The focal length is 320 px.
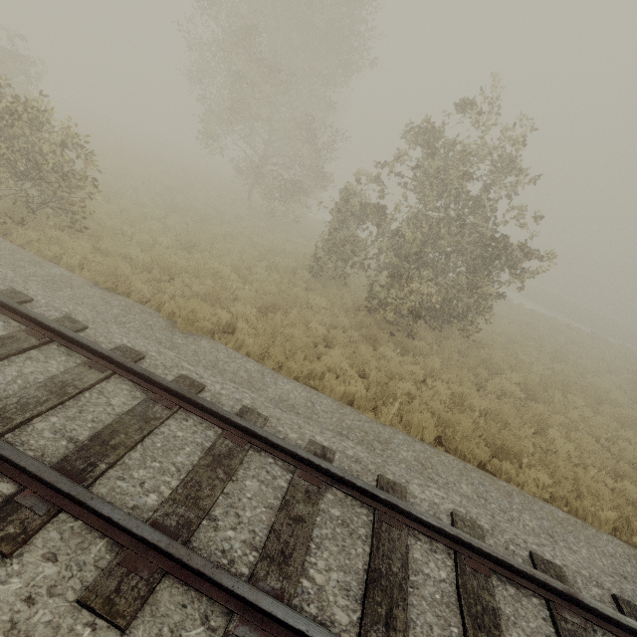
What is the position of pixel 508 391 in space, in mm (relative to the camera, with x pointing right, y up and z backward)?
(5558, -2144, -9336)

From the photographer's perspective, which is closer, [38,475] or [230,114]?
[38,475]

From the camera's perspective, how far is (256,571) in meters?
2.79

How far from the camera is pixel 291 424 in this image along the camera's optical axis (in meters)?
4.61

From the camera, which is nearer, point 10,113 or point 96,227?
point 10,113

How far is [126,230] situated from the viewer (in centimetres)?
1034

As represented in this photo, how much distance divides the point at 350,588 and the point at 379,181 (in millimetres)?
11431

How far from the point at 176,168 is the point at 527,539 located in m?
30.2

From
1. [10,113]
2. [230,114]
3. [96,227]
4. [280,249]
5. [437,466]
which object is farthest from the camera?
[230,114]

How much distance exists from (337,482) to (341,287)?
9145mm

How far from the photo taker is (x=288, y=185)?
66.6ft

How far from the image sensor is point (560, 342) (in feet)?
61.1

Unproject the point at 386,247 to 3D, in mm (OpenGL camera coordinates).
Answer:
(2430, 2536, -11352)

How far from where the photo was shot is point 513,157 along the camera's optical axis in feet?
30.6

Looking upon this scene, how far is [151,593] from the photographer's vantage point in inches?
96.8

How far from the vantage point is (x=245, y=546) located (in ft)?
9.79

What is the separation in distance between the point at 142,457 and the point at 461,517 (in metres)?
3.95

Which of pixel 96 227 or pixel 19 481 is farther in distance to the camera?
pixel 96 227

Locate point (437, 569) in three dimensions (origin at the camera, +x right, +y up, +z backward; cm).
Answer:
(128, -271, -344)

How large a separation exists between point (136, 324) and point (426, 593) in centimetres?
561

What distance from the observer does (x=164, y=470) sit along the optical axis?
3352 mm

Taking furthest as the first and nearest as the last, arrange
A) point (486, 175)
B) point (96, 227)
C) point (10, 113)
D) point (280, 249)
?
point (280, 249) → point (486, 175) → point (96, 227) → point (10, 113)

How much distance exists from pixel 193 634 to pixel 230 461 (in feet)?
4.87
